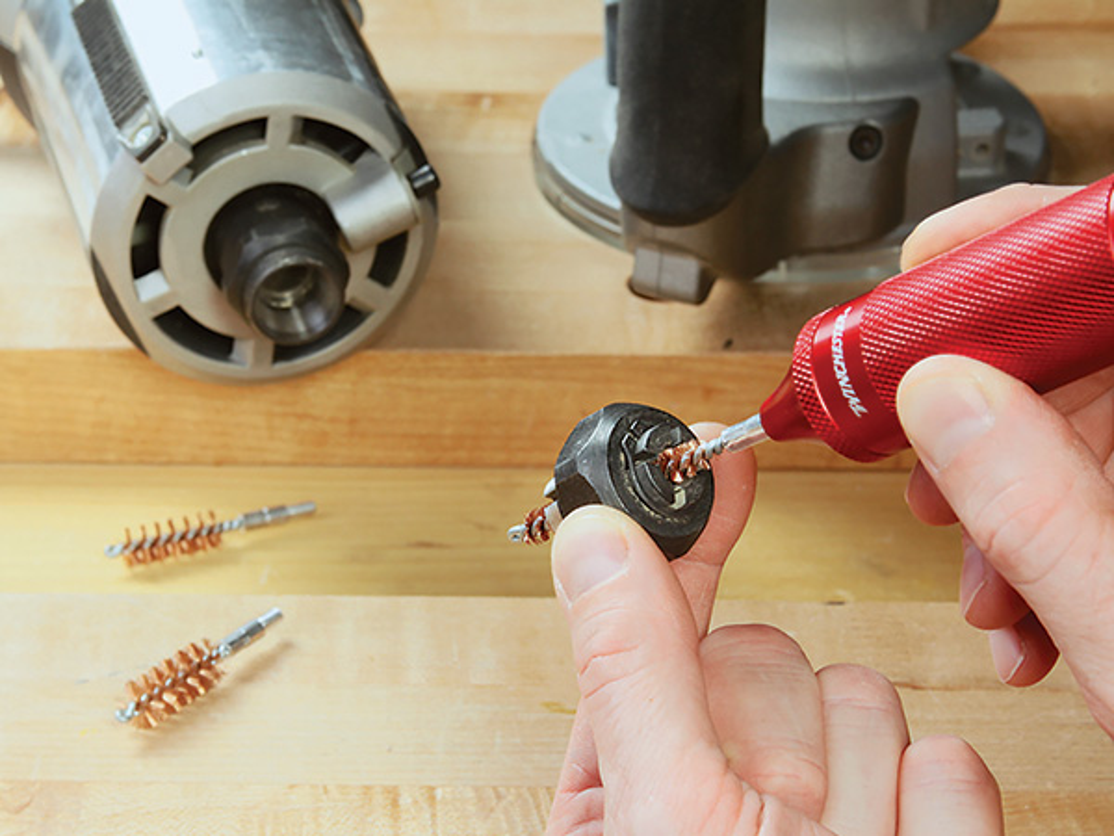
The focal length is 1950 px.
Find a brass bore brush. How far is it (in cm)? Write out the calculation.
Position in the image: (197, 534)
Edges: (106, 554), (316, 506)
Span in the image = √((316 − 106)² + (554 − 506)²) = 215 px
Real span ≈ 5.4 cm
Depth = focal length × real span / span in the image = 1950 × 5.4 / 215 = 49.0 cm
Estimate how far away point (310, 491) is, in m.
0.520
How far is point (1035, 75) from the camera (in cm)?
62.2
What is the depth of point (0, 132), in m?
0.598
